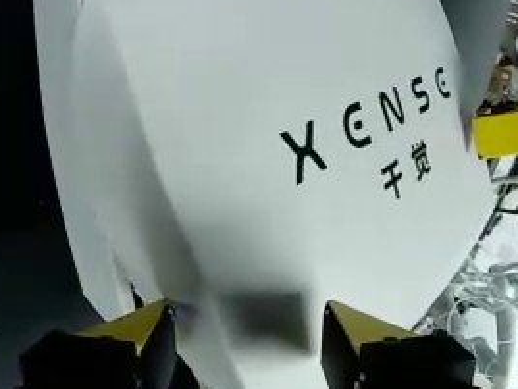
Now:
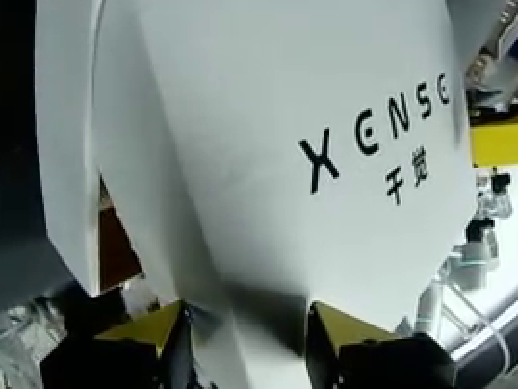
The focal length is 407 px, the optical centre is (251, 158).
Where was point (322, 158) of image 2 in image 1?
moved
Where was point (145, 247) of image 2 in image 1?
moved
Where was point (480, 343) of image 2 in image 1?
out of view
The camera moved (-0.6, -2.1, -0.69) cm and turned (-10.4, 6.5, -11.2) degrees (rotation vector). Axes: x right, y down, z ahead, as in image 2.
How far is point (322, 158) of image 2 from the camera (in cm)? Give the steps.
In image 1: it moved, so can't triangulate
Estimated depth ≈ 11.9 cm
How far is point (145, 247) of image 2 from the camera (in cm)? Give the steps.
In image 1: it moved, so can't triangulate
Estimated depth ≈ 11.5 cm
